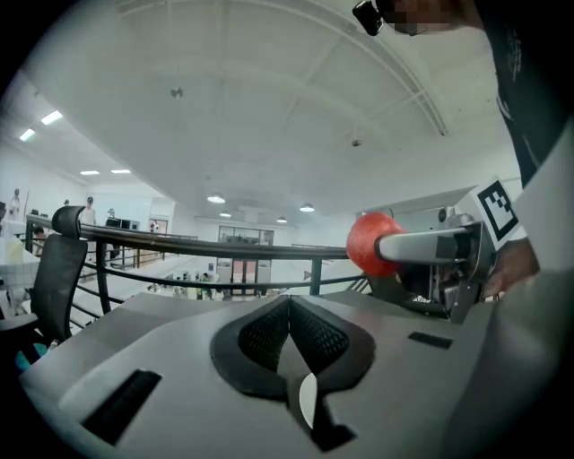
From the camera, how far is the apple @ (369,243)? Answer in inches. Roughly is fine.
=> 6in
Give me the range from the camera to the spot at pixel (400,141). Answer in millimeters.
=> 2388mm
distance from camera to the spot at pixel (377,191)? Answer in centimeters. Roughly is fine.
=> 350cm
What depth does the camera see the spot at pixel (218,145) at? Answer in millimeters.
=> 3056mm
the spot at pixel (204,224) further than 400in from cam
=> No
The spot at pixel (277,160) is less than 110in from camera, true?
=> No
